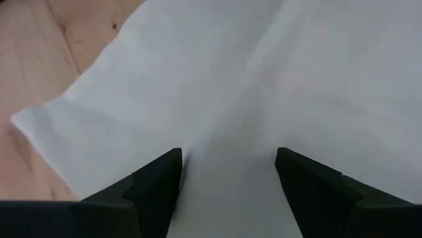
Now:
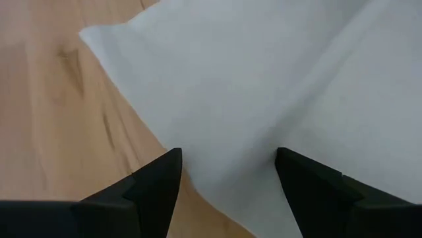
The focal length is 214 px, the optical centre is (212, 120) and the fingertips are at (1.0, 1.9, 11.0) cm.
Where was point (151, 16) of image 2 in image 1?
[84, 84]
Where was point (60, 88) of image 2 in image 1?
[11, 167]
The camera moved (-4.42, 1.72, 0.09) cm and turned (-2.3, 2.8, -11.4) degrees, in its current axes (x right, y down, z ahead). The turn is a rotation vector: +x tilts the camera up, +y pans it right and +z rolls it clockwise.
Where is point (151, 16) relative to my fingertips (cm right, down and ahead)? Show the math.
Match in image 1: (84, 84)
Lens distortion: small
Corrected for the turn = (84, 84) rotated by (2.3, -2.8, 11.4) degrees = (79, 47)
Parallax in x = 79 - 151 = -72 px
Pixels from centre = 79 - 212 = -133 px
Depth = (focal length * move right - pixels from centre * move ahead) / parallax = (214 * (-4.42) - (-133) * 0.09) / (-72) = (-945.88 - (-11.97)) / (-72) = -933.91 / (-72) = 13.0 cm
Right of the camera = (x - centre x) * depth / focal length = (151 - 212) * 13.0 / 214 = -3.7 cm
Down from the camera = (y - centre y) * depth / focal length = (16 - 120) * 13.0 / 214 = -6.3 cm
From the fingertips = (right, down, depth) - fingertips = (-3.7, -6.3, 13.0) - (1.0, 1.9, 11.0) = (-4.7, -8.2, 2.0) cm
Between the fingers? no
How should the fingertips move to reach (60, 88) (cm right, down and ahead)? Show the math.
Match in image 1: (11, 167)
Lens distortion: small
Corrected for the turn = (11, 167) rotated by (2.3, -2.8, 11.4) degrees = (-13, 117)
Parallax in x = -13 - 60 = -73 px
Pixels from centre = -13 - 212 = -225 px
Depth = (focal length * move right - pixels from centre * move ahead) / parallax = (214 * (-4.42) - (-225) * 0.09) / (-73) = (-945.88 - (-20.25)) / (-73) = -925.63 / (-73) = 12.7 cm
Right of the camera = (x - centre x) * depth / focal length = (60 - 212) * 12.7 / 214 = -9.0 cm
Down from the camera = (y - centre y) * depth / focal length = (88 - 120) * 12.7 / 214 = -1.9 cm
From the fingertips = (right, down, depth) - fingertips = (-9.0, -1.9, 12.7) - (1.0, 1.9, 11.0) = (-10.0, -3.8, 1.7) cm
Between the fingers? no
